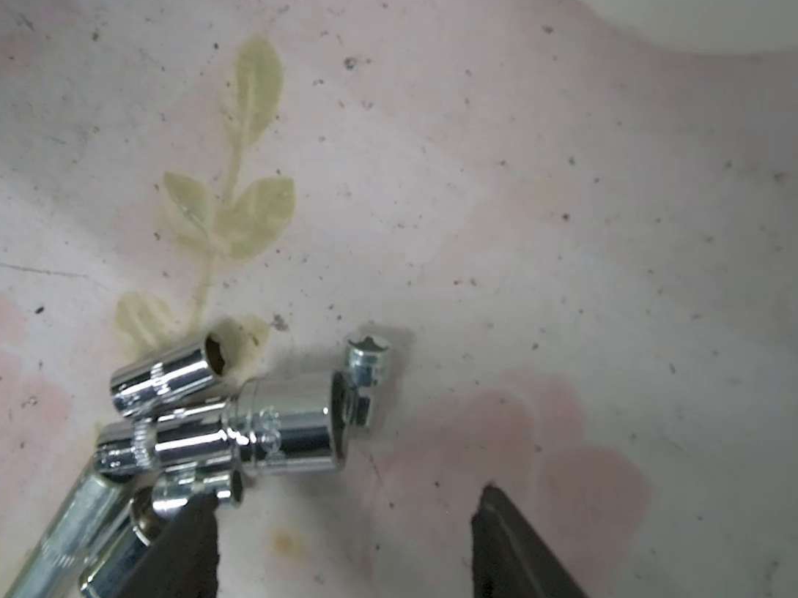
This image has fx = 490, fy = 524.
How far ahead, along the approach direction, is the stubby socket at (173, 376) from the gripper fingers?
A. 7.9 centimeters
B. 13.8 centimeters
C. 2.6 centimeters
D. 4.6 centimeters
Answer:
C. 2.6 centimeters
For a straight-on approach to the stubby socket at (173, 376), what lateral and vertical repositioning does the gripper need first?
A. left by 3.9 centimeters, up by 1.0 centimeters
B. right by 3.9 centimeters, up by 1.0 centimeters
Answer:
A. left by 3.9 centimeters, up by 1.0 centimeters
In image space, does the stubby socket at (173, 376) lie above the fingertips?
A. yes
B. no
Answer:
A. yes
